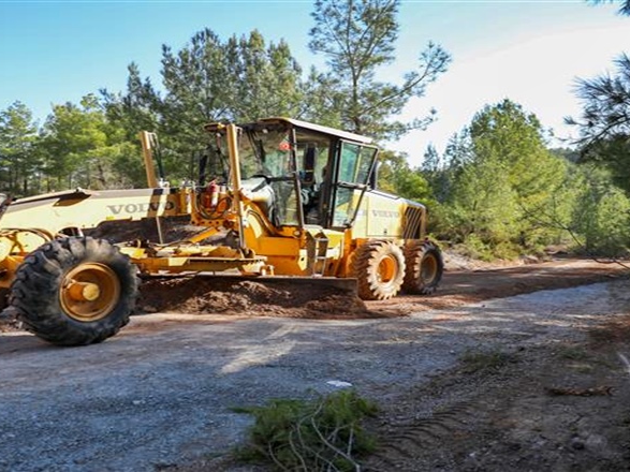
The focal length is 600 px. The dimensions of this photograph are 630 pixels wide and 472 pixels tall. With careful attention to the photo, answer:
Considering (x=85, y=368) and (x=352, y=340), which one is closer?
(x=85, y=368)

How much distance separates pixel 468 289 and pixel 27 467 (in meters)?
10.9

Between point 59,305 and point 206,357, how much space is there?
156cm

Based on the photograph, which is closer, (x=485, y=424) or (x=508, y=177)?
(x=485, y=424)

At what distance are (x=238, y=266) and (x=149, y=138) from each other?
2.31 metres

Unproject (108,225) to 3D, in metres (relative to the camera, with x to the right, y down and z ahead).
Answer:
(-5.34, -0.27, 15.18)

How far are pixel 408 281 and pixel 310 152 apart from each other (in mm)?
3629

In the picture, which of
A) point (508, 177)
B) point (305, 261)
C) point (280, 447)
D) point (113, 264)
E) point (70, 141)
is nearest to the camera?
point (280, 447)

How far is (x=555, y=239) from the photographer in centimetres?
2991

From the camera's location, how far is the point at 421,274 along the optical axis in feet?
38.8

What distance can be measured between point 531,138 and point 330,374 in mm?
26948

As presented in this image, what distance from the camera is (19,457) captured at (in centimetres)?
306

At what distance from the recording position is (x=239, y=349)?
5960 millimetres

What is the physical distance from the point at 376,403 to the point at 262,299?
458cm

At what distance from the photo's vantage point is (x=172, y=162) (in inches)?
773

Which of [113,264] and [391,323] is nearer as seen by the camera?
[113,264]

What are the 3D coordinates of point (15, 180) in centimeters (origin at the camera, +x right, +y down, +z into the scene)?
(-1945, -360, 3759)

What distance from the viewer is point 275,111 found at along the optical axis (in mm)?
18335

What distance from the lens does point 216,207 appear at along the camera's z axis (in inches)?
333

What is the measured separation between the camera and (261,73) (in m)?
18.7

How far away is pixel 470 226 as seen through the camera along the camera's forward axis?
24.4 metres

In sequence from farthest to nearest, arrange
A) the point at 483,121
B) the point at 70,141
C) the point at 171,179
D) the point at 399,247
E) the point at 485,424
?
the point at 70,141
the point at 483,121
the point at 171,179
the point at 399,247
the point at 485,424

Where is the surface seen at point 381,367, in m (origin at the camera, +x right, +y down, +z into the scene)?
(0.60, 1.19, 5.48)
